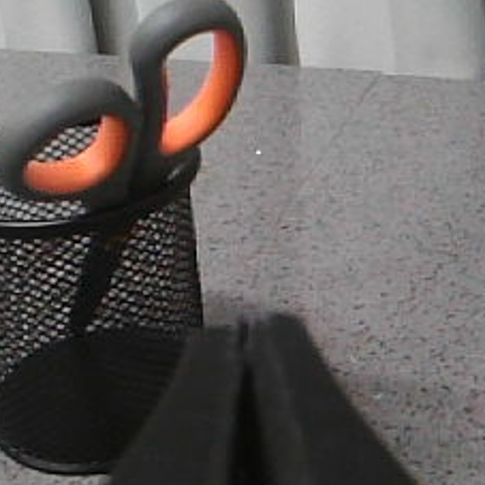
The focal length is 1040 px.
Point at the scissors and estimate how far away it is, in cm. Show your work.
Pixel: (137, 148)
Edge pixels: (26, 195), (242, 35)
Apparent size = sqrt((242 - 26)^2 + (195 - 35)^2) = 269 px
Actual size ≈ 7.3 cm
Distance from the camera = focal length * actual size / apparent size = 1040 * 7.3 / 269 = 28.2 cm
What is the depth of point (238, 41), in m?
0.288
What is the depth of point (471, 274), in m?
0.448
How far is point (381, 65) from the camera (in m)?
0.675
